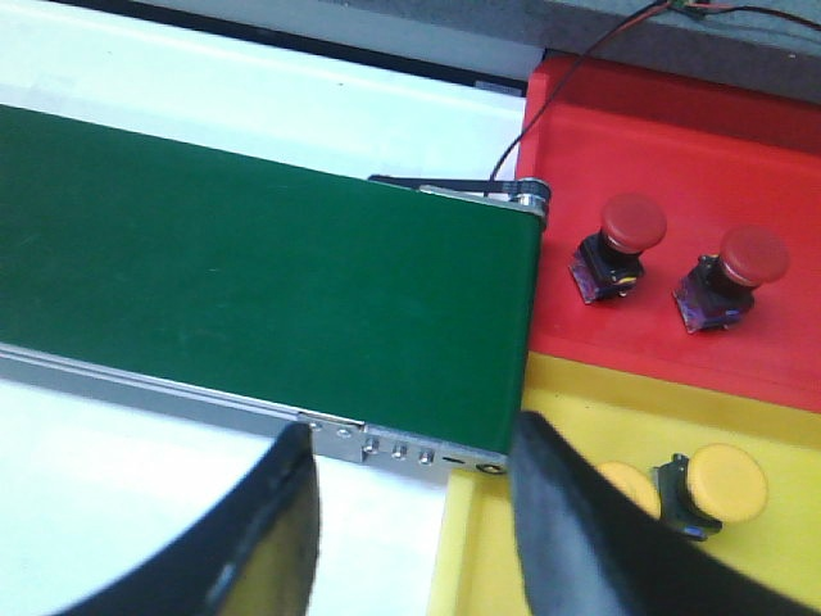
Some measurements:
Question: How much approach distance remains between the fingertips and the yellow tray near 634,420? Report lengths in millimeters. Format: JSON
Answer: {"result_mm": 246}

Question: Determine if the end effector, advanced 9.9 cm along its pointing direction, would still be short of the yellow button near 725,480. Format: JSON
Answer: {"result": true}

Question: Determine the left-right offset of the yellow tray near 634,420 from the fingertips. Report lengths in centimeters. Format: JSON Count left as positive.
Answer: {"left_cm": -13.7}

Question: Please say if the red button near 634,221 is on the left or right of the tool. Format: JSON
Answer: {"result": "right"}

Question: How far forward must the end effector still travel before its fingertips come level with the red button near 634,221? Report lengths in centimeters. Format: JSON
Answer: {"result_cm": 26.9}

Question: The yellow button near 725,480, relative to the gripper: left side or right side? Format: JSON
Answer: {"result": "right"}

